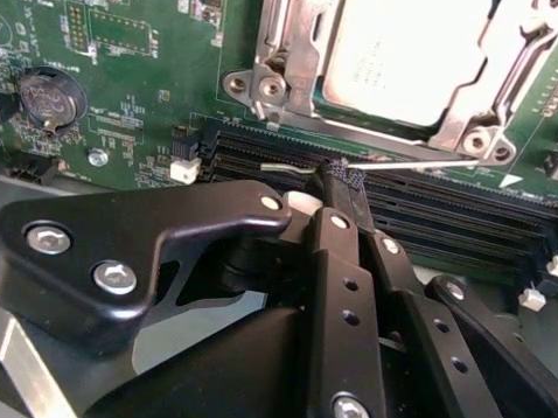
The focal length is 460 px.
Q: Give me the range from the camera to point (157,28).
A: Close to 0.151 metres.
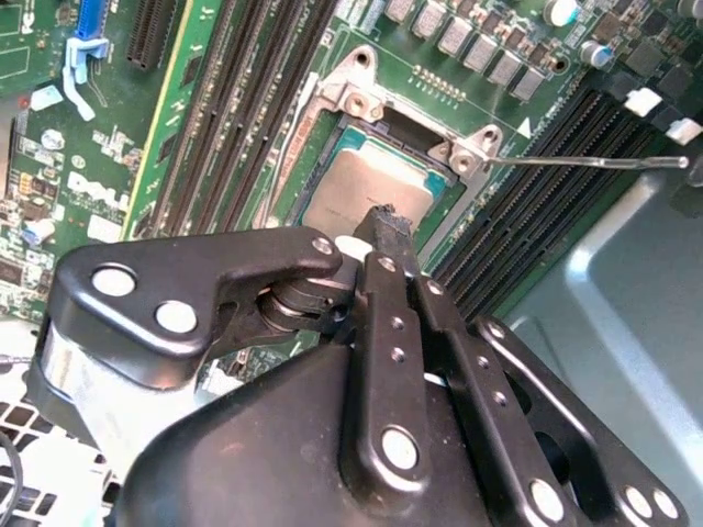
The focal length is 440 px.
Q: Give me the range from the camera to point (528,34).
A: Close to 0.146 metres.
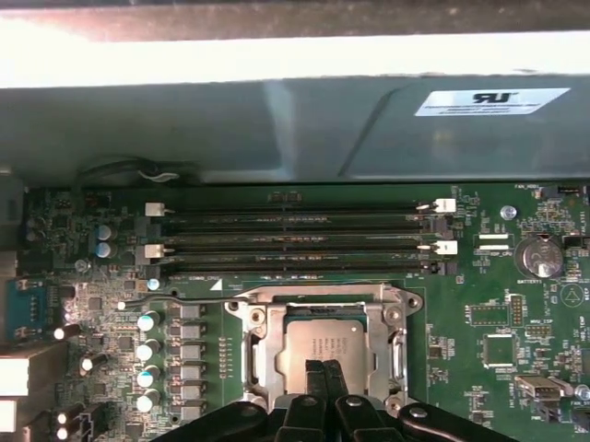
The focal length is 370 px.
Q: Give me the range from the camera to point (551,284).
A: Close to 0.191 metres.
